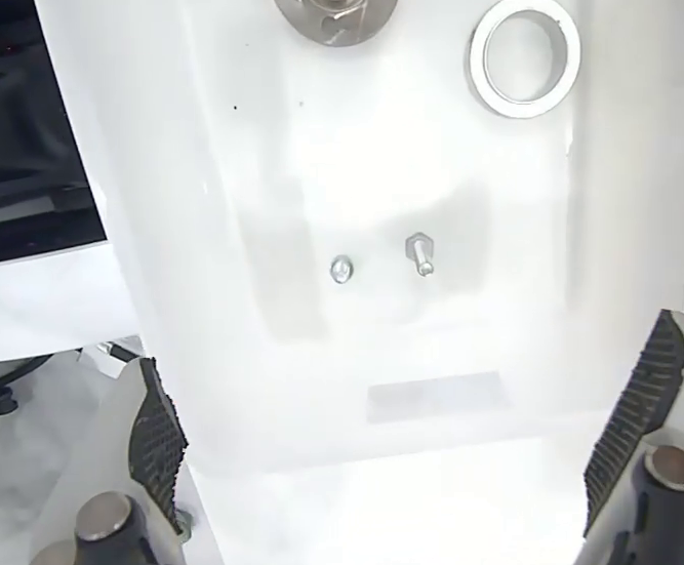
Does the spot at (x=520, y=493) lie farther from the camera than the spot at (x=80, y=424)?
no

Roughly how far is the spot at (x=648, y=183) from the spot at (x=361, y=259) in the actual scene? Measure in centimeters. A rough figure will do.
15 cm

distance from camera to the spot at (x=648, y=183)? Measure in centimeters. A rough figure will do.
24 cm

